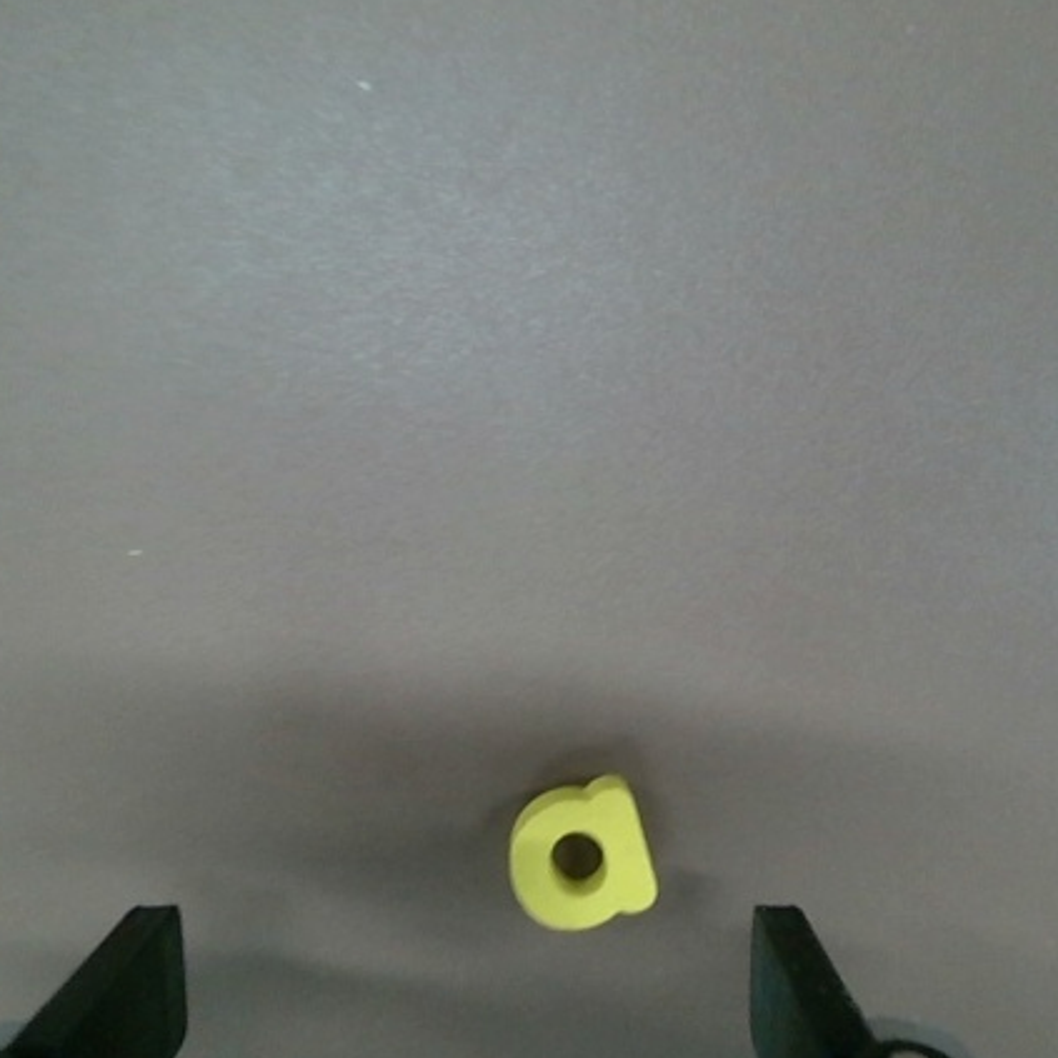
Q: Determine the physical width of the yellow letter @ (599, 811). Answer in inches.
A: 1.0
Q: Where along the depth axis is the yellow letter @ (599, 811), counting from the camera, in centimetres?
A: 17.7
